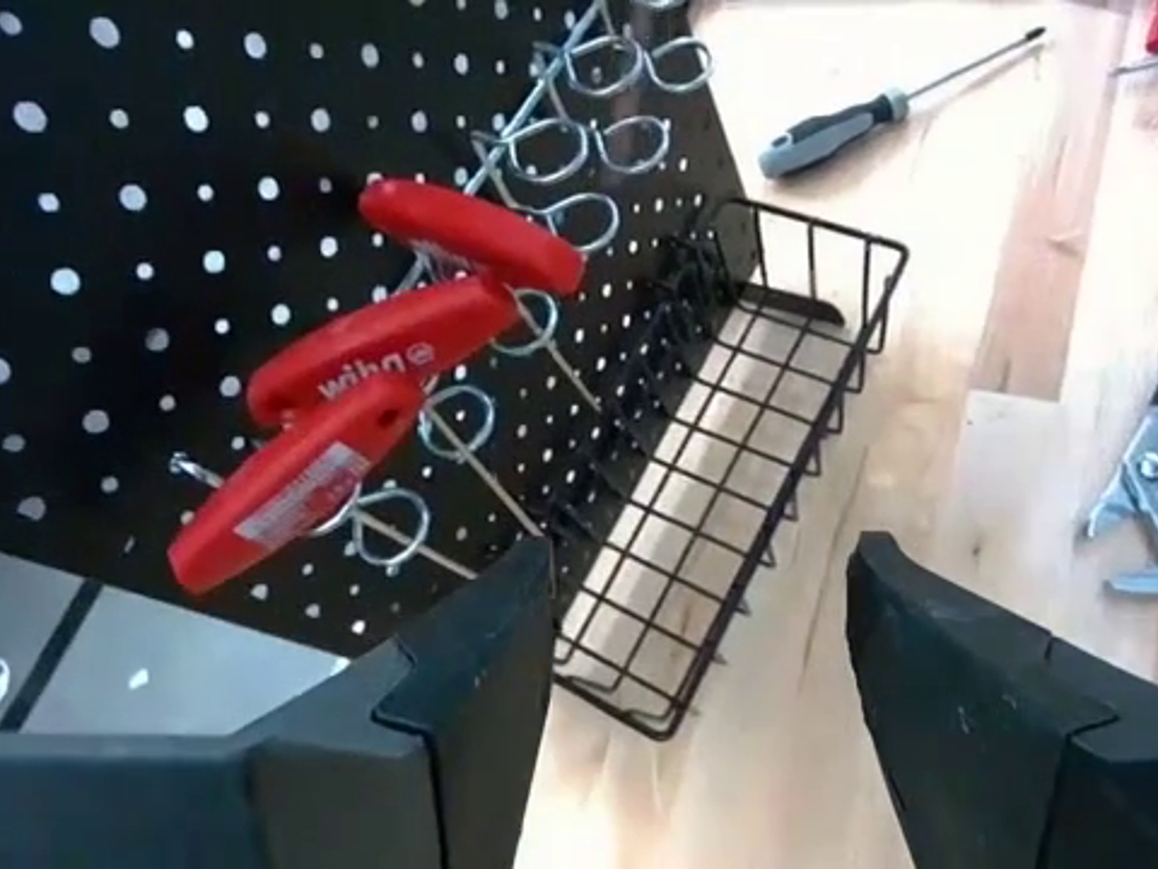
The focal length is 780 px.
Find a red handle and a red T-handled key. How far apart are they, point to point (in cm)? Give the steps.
Red handle: pixel (423, 329), depth ≈ 19.9 cm
Red T-handled key: pixel (449, 225), depth ≈ 20.5 cm
Gap in the image plane ≈ 2.9 cm
Depth gap = 20.5 - 19.9 = 0.6 cm
Straight-line distance = sqrt(gap in the image plane^2 + depth gap^2) = sqrt(2.9^2 + 0.6^2) = 3.0 cm
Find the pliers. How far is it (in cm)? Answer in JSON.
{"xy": [1151, 483], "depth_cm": 36.3}
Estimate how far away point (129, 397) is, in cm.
18.9
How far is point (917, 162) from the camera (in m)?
0.497
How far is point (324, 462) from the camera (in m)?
0.192
